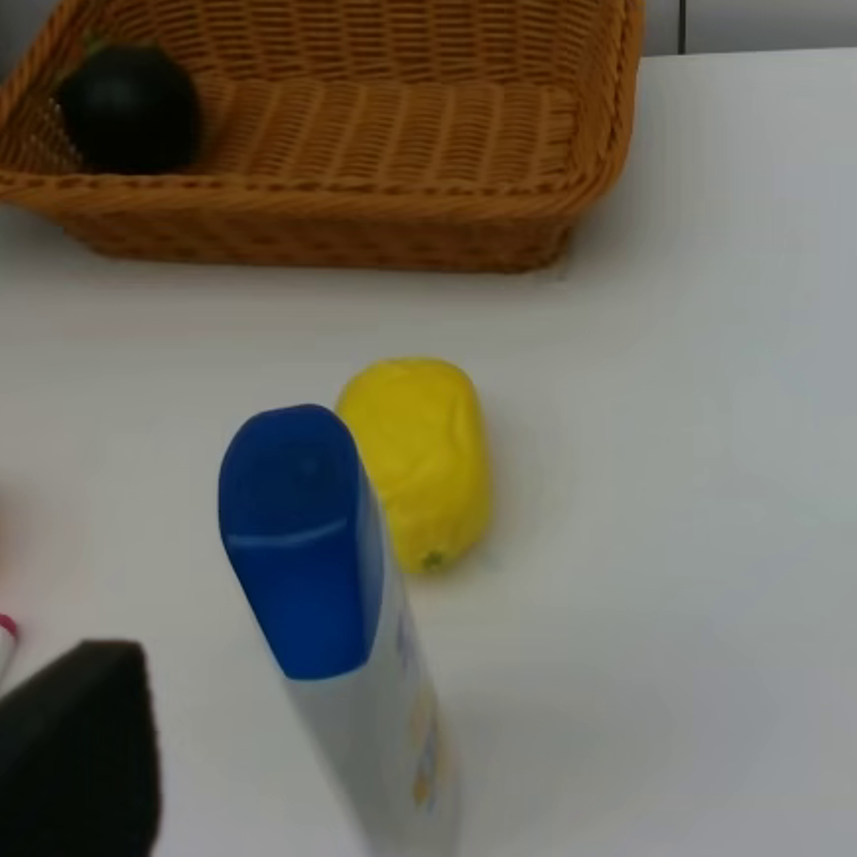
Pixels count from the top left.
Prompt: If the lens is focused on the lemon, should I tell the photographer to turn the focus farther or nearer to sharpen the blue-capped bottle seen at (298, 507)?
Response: Nearer.

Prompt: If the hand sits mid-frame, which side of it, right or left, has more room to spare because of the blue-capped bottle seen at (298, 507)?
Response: Right.

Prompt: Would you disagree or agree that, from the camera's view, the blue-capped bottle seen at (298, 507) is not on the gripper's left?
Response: Disagree.

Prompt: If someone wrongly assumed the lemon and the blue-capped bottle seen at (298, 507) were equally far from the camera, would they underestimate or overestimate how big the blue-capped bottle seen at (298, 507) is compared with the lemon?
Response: Overestimate.

